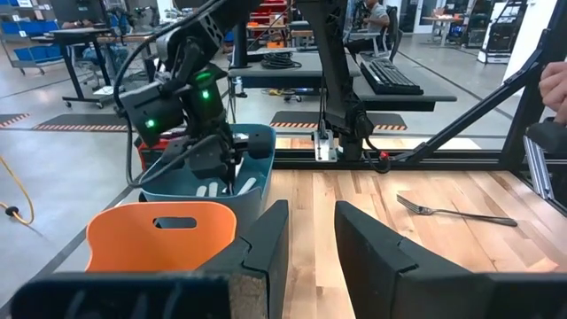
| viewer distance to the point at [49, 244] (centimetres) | 166 |
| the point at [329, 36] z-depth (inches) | 20 |
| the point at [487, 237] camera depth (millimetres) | 473 |
